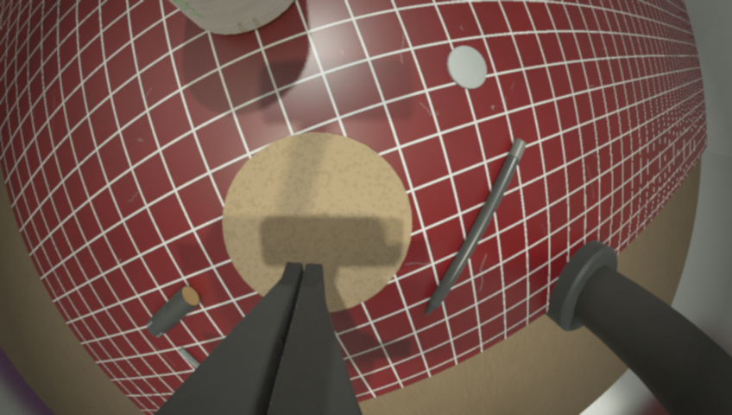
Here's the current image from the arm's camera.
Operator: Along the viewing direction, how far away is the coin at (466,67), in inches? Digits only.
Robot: 5.1
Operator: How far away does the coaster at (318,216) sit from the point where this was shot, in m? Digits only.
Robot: 0.136
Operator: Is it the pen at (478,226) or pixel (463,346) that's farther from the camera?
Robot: pixel (463,346)
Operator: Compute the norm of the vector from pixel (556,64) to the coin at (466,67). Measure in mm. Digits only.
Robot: 82
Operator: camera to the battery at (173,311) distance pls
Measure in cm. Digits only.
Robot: 12.5
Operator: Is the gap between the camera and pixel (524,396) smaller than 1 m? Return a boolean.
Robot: false
